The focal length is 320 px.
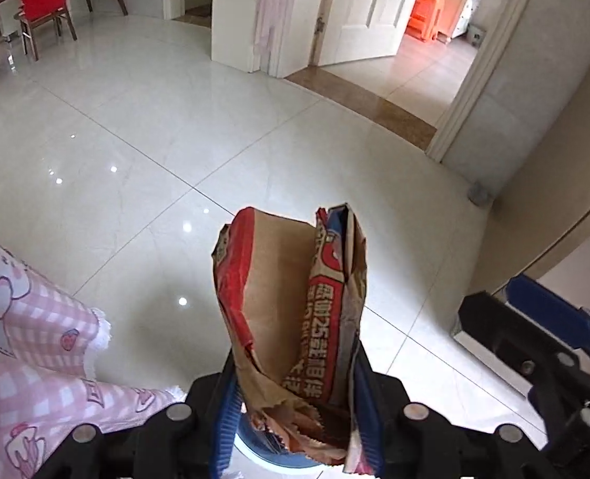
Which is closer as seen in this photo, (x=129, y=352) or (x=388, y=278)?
(x=129, y=352)

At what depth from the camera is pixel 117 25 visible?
2.032m

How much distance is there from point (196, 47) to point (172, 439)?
2.197 m

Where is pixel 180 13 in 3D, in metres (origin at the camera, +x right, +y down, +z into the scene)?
(-0.949, -1.925, 2.116)

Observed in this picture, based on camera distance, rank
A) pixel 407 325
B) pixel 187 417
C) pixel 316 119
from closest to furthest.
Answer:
pixel 187 417
pixel 407 325
pixel 316 119

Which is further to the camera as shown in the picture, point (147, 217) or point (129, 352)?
point (147, 217)

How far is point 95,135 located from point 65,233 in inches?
20.74

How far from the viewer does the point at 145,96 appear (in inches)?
53.29

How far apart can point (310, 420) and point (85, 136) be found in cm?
149.7

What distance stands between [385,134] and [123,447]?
1.533 m

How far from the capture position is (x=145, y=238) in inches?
35.83

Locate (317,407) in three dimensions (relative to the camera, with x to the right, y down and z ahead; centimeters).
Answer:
(0.7, 5.0, 8.7)

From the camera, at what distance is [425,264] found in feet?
3.341

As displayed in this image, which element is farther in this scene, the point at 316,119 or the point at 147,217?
the point at 316,119

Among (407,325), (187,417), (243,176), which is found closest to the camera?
(187,417)

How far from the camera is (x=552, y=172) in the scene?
2.477 ft

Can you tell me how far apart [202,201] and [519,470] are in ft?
3.449

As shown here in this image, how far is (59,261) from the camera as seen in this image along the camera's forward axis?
2.677ft

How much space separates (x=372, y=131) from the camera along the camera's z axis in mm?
1409

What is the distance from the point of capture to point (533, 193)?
0.848 m

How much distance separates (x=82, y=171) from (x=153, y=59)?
3.330 ft

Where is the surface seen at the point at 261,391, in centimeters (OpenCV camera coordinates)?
(-0.9, 4.1, 8.1)

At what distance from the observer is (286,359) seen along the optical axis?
93mm
